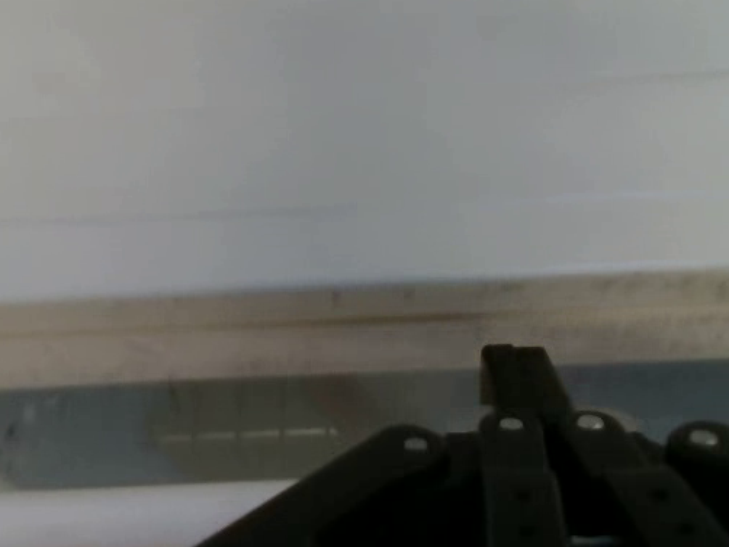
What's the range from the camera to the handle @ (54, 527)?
Roughly 219 mm from the viewpoint.
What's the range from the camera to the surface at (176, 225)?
Roughly 242 mm from the viewpoint.
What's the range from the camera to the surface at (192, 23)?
Roughly 275 mm from the viewpoint.
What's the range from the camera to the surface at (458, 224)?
Roughly 237 mm from the viewpoint.
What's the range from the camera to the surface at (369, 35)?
Roughly 269 mm from the viewpoint.
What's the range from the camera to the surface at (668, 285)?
Roughly 233 mm from the viewpoint.
